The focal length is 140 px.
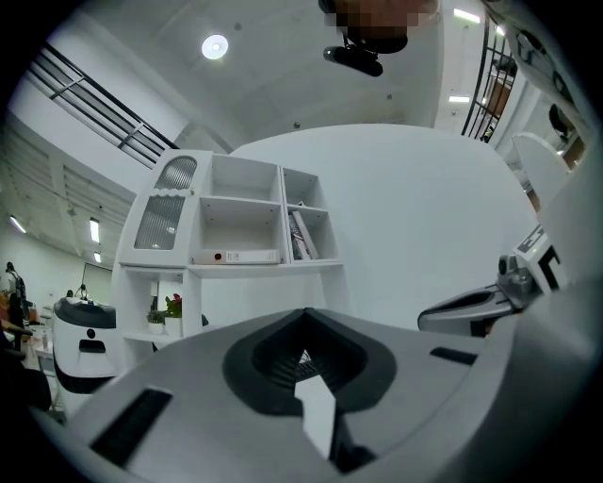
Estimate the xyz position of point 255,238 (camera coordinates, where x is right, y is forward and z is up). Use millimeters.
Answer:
(-272, 786, 13)

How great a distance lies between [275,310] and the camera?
3.238 ft

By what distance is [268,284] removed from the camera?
106.8cm

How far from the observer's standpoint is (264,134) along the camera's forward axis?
3.650 meters

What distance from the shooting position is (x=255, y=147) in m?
1.876

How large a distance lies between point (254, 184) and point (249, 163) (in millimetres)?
165

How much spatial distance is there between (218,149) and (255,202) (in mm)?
3410

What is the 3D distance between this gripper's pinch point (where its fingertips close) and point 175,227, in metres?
0.597

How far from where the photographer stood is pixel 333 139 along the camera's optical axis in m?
1.358

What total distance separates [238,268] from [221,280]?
0.909 m

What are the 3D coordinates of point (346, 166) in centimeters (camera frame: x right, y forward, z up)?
(38.5, 115.9, 66.4)

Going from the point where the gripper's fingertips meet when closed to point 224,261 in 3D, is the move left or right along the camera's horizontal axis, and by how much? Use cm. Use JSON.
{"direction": "left", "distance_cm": 29.3}

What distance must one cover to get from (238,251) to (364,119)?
5541 millimetres

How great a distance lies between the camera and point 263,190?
0.949 metres

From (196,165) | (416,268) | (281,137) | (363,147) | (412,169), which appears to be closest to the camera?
(196,165)

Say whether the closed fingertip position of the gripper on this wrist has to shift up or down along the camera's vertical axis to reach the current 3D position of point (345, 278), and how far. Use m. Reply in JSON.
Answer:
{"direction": "down", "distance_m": 0.139}

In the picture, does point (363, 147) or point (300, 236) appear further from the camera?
point (363, 147)

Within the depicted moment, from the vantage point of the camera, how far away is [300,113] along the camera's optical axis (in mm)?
3338

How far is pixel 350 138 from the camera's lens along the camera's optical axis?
127.7 centimetres

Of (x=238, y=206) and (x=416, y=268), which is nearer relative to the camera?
(x=238, y=206)

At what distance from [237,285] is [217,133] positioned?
10.935 ft

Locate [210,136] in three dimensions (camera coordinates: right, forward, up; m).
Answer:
(-2.080, 2.415, 2.339)

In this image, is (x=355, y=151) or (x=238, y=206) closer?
(x=238, y=206)

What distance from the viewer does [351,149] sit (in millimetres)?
1208

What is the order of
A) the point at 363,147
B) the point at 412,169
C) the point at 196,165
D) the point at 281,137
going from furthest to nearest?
the point at 281,137, the point at 363,147, the point at 412,169, the point at 196,165

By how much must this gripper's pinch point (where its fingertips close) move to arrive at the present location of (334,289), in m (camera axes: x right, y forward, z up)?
(0.166, 0.635, -0.215)

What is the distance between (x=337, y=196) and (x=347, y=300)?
79.3cm
